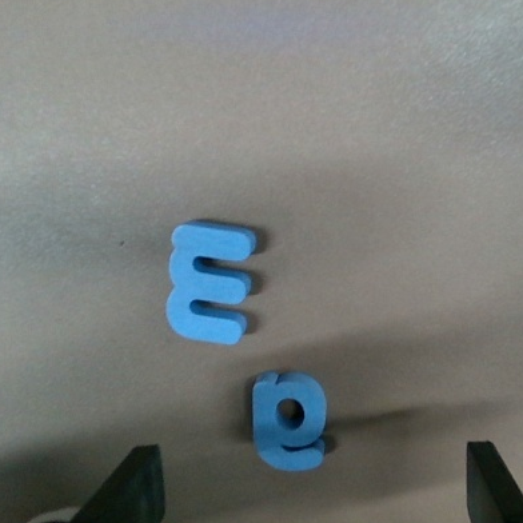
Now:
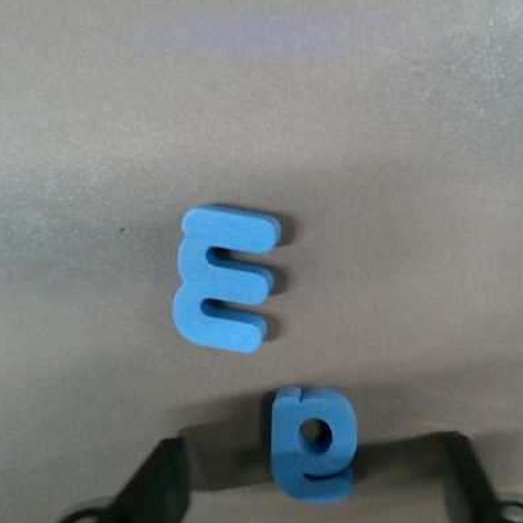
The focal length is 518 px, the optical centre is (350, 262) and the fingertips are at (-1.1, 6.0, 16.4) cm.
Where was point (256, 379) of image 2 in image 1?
[240, 365]
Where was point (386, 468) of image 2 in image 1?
[356, 437]
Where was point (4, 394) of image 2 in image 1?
[25, 384]
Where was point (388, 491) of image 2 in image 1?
[359, 456]
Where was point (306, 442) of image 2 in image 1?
[283, 418]
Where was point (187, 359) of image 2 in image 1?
[180, 350]
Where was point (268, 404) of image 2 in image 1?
[250, 387]
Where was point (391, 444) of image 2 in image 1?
[362, 417]
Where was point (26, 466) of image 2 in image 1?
[45, 443]
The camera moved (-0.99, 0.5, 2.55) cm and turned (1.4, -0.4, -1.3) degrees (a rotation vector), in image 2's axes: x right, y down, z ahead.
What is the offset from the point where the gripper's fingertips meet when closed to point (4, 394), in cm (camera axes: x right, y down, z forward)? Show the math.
In image 1: (25, 384)
Lens distortion: small
Corrected for the turn = (25, 384) rotated by (-1.4, 0.4, 1.3) degrees = (25, 389)
Shift in x = 25 - 4 = 21 px
Pixels from centre = 25 - 350 = -325 px
Depth = (focal length * move right - pixels from centre * move ahead) / shift = (518 * (-0.99) - (-325) * 2.55) / 21 = (-512.82 - (-828.75)) / 21 = 315.93 / 21 = 15.0 cm
Right of the camera = (x - centre x) * depth / focal length = (4 - 350) * 15.0 / 518 = -10.0 cm
Down from the camera = (y - centre y) * depth / focal length = (394 - 262) * 15.0 / 518 = 3.8 cm
Offset = (right, down, depth) - fingertips = (-10.0, 3.8, 15.0) - (-1.1, 6.0, 16.4) = (-8.9, -2.2, -1.4) cm
Between the fingers? no
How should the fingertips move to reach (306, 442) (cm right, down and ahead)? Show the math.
In image 1: (283, 418)
Lens distortion: small
Corrected for the turn = (283, 418) rotated by (-1.4, 0.4, 1.3) degrees = (282, 430)
Shift in x = 282 - 306 = -24 px
Pixels from centre = 282 - 350 = -68 px
Depth = (focal length * move right - pixels from centre * move ahead) / shift = (518 * (-0.99) - (-68) * 2.55) / (-24) = (-512.82 - (-173.4)) / (-24) = -339.42 / (-24) = 14.1 cm
Right of the camera = (x - centre x) * depth / focal length = (306 - 350) * 14.1 / 518 = -1.2 cm
Down from the camera = (y - centre y) * depth / focal length = (442 - 262) * 14.1 / 518 = 4.9 cm
Offset = (right, down, depth) - fingertips = (-1.2, 4.9, 14.1) - (-1.1, 6.0, 16.4) = (-0.1, -1.1, -2.3) cm
Between the fingers? maybe
